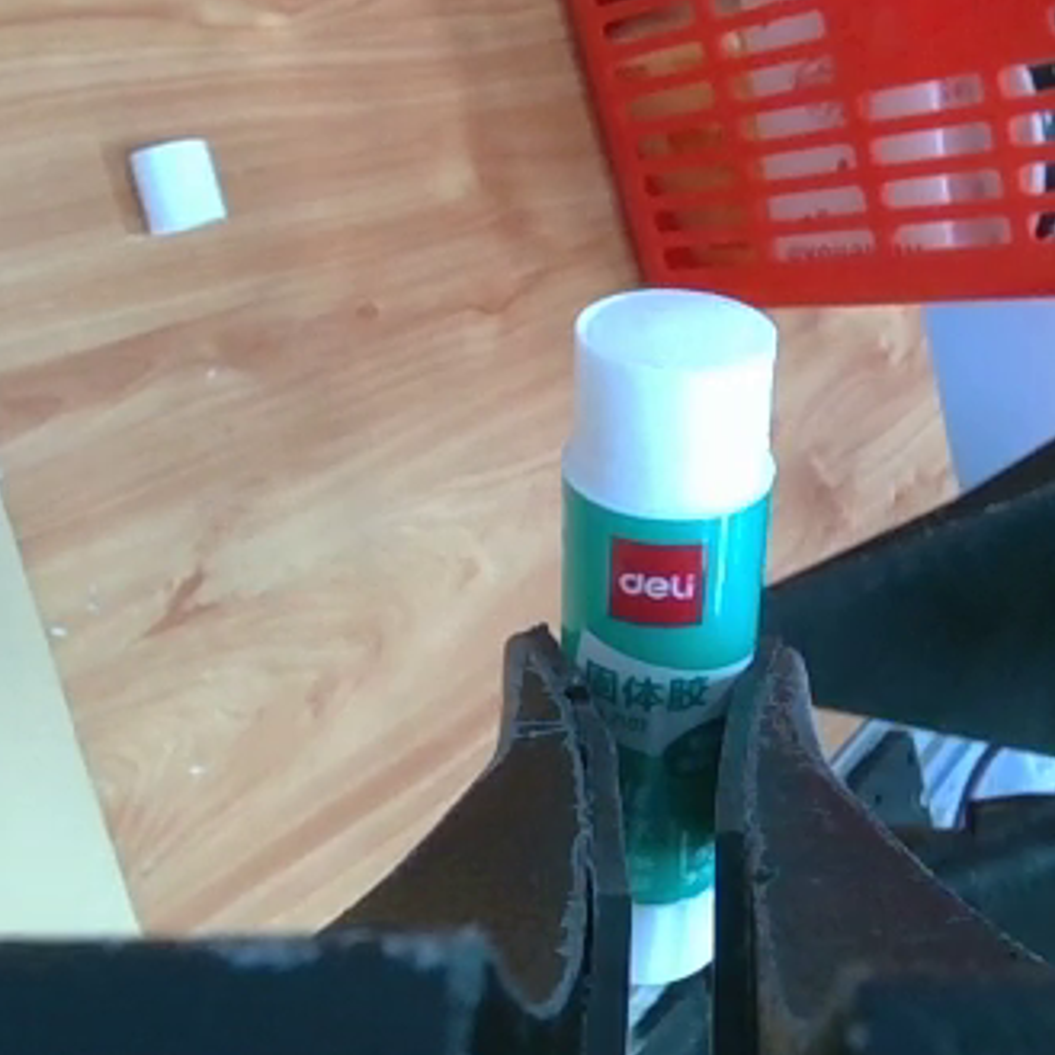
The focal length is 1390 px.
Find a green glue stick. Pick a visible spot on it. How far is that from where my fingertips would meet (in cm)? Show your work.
Where the fingertips would meet: at (675, 664), depth ~ 14.9 cm
Green glue stick: at (668, 469), depth ~ 11.7 cm
Forward = object depth - fingertip depth = 11.7 - 14.9 = -3.2 cm
Right of the fingertips ~ 0.0 cm
Down from the fingertips ~ -2.0 cm
Straight-line distance = sqrt(forward**2 + right**2 + down**2) = sqrt((-3.2)**2 + 0.0**2 + (-2.0)**2) = 3.8 cm
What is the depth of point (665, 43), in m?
0.498
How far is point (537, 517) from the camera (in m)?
0.490
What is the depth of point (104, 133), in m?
0.357
